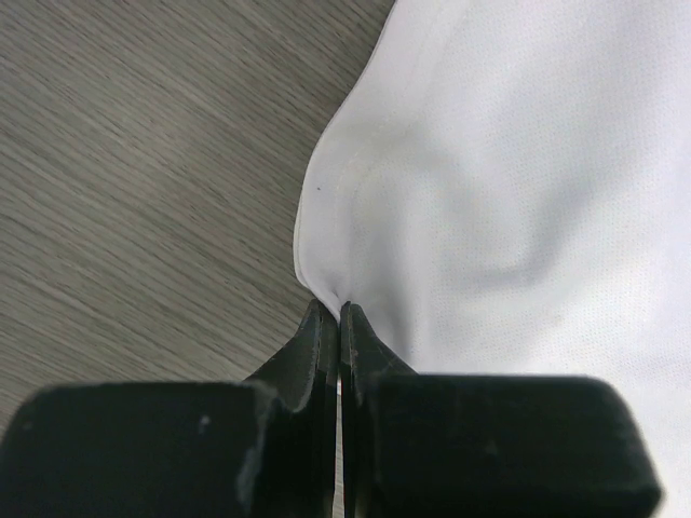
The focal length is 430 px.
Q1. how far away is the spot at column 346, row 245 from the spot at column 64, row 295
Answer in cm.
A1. The distance is about 9.9 centimeters.

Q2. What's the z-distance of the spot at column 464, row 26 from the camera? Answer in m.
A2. The camera is 0.128 meters from the spot at column 464, row 26.

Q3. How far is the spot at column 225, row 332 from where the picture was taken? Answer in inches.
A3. About 6.1 inches from the camera.

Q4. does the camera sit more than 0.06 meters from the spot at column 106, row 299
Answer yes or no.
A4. Yes.

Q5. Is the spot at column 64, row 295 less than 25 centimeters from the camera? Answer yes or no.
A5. Yes.

